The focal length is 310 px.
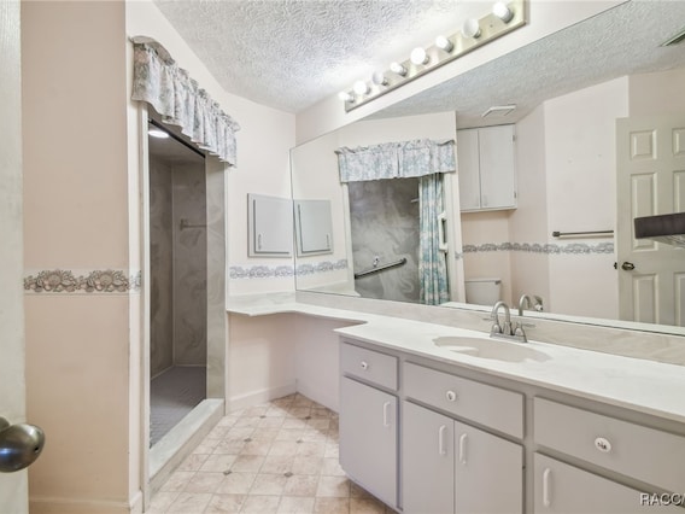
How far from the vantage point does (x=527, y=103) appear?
1.43 metres

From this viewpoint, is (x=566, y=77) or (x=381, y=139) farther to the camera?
(x=381, y=139)

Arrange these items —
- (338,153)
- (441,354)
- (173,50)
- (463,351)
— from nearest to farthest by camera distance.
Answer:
(441,354) < (463,351) < (173,50) < (338,153)

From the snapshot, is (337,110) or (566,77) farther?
(337,110)

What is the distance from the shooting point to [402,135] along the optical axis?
1.92m

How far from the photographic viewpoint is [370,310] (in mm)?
2073

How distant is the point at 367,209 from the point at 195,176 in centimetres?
229

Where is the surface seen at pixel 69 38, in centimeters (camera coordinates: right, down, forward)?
(-122, -98, 137)

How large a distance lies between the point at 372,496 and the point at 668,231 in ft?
5.26

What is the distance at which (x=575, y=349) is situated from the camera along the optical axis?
48.3 inches

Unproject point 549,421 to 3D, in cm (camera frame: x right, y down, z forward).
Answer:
(63, 50, 92)

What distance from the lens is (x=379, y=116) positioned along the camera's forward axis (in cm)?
202

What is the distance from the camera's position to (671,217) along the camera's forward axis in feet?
2.37

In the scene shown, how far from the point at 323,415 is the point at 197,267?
215cm

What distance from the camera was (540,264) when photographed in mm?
1398

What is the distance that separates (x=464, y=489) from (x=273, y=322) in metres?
1.80

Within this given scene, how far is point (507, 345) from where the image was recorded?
1329 millimetres

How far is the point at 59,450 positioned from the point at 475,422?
180 cm

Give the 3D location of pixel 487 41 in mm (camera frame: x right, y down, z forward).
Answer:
(705, -1044, 1481)

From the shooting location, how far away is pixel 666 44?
110cm

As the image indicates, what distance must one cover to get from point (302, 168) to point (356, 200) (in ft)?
2.26

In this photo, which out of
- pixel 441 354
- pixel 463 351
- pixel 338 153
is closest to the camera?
pixel 441 354

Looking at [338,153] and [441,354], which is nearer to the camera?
[441,354]
